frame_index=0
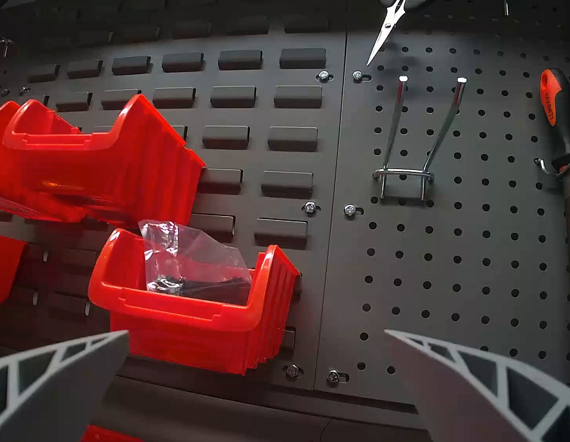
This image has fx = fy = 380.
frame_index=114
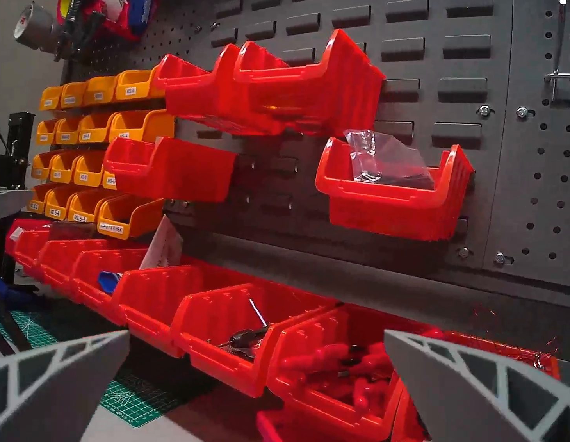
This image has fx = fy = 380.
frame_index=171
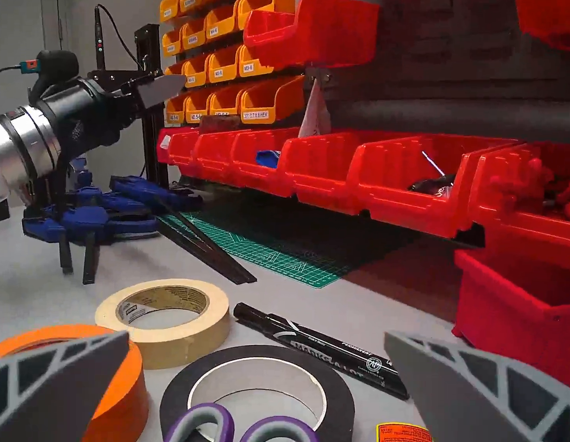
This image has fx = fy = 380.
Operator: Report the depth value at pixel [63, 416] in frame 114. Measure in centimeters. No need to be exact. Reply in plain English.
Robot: 7 centimeters from the camera.
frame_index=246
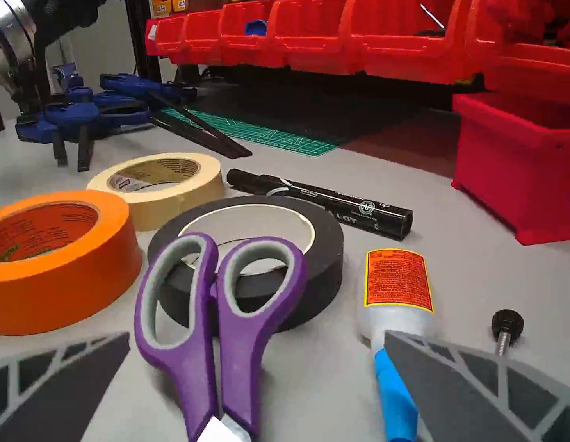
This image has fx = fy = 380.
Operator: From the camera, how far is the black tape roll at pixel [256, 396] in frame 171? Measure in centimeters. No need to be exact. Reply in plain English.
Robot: Depth: 25 centimeters.
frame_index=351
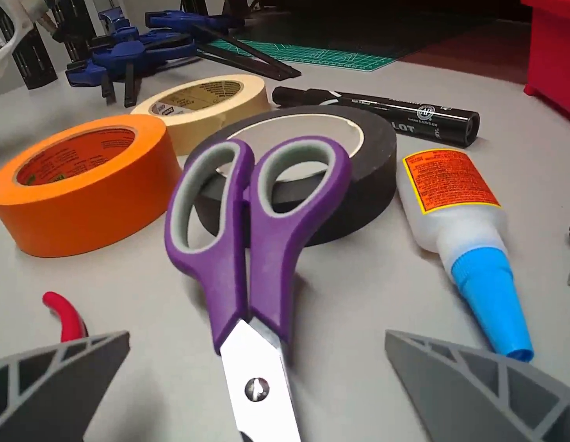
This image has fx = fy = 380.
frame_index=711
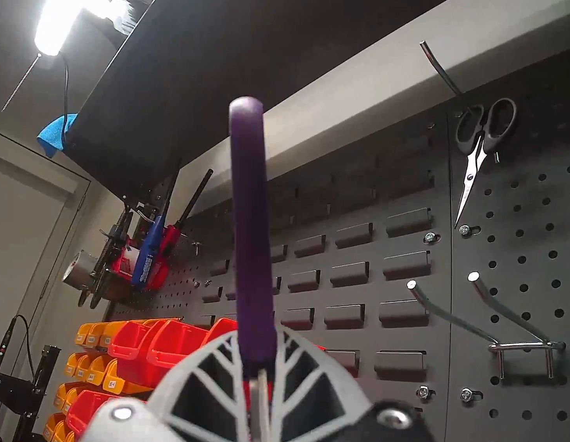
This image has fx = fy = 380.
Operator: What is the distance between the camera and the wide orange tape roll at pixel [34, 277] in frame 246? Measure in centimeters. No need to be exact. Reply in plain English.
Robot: 17 centimeters or so.
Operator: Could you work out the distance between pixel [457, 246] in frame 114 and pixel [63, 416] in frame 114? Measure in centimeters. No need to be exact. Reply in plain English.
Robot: Best guess: 41 centimeters.
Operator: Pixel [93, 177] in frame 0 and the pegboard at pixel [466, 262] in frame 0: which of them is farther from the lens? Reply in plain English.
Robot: The pegboard at pixel [466, 262] in frame 0 is deeper.
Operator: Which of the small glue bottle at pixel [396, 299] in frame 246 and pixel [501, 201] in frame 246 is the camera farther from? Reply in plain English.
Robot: Pixel [501, 201] in frame 246 sits farther back.
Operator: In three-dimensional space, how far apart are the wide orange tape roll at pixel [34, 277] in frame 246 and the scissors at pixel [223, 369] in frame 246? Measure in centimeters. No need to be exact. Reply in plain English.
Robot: I get 11 centimeters.
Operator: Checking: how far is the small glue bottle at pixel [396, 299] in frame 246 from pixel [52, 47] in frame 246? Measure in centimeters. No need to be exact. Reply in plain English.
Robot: Looks like 249 centimeters.
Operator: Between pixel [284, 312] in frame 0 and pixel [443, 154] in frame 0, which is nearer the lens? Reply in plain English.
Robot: Going with pixel [284, 312] in frame 0.
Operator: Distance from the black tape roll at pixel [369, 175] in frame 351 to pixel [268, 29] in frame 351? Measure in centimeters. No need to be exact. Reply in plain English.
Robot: About 59 centimeters apart.
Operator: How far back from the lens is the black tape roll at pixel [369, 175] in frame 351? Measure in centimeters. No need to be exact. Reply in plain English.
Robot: 16 centimeters or so.
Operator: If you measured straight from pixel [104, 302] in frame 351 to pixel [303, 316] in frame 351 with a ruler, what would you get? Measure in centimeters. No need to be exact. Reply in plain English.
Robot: Somewhere around 9 centimeters.
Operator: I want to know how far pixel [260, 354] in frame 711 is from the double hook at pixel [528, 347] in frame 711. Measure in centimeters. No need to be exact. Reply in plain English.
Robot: The distance is about 25 centimeters.
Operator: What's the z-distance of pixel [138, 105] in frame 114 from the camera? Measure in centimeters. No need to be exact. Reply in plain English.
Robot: 70 centimeters from the camera.
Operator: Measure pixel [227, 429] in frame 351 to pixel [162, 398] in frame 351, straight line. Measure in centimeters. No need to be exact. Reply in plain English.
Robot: That's roughly 3 centimeters.
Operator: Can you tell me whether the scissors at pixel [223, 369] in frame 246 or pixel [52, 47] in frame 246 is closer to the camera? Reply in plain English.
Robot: Should be the scissors at pixel [223, 369] in frame 246.
